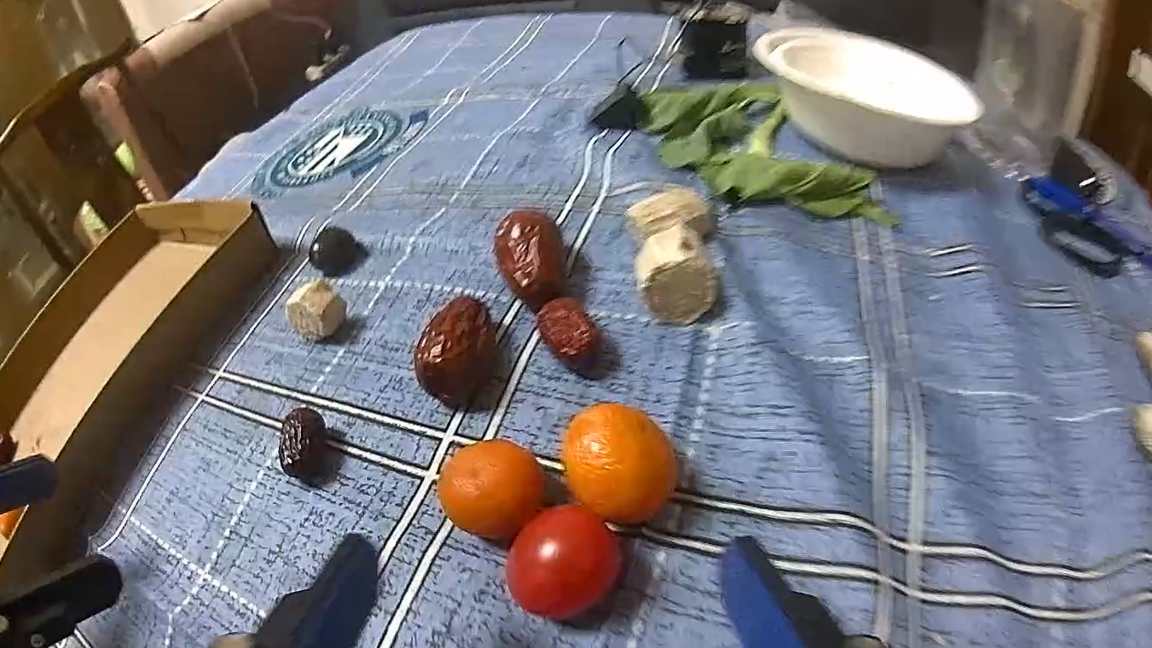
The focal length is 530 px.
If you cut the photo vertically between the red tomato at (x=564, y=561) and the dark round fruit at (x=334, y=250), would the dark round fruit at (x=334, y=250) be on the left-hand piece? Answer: yes
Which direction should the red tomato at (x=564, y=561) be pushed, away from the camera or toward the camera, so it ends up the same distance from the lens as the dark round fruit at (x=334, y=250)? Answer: away from the camera
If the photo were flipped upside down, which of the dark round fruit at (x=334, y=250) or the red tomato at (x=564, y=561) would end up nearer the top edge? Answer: the red tomato
